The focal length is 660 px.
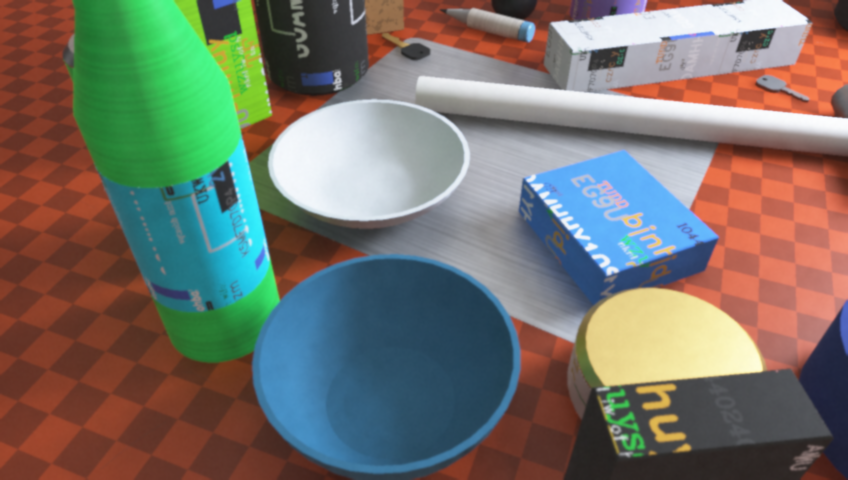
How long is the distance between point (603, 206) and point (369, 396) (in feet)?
0.567

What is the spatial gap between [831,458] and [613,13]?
409 mm

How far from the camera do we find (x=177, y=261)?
288 millimetres

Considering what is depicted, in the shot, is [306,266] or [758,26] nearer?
[306,266]

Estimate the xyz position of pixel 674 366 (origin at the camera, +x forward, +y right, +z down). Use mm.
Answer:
(294, 111, 56)

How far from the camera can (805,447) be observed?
215 mm

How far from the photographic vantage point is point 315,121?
451mm

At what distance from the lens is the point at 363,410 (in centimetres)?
31.4

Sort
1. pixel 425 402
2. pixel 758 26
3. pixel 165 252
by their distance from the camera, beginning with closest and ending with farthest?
pixel 165 252 < pixel 425 402 < pixel 758 26

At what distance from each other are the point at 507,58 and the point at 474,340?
0.321 meters

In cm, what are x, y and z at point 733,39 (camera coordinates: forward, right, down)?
(52.3, 24.5, -15.9)

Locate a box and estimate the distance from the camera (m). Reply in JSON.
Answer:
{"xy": [615, 226], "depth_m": 0.370}

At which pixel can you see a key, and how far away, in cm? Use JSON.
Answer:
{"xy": [777, 87], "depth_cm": 52.5}

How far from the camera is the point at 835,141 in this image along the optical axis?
1.472ft

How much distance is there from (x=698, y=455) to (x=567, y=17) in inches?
19.64

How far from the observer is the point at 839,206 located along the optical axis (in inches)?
16.78

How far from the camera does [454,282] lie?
0.325 m

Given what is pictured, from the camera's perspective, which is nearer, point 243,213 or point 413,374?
point 243,213

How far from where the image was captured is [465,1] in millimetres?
648
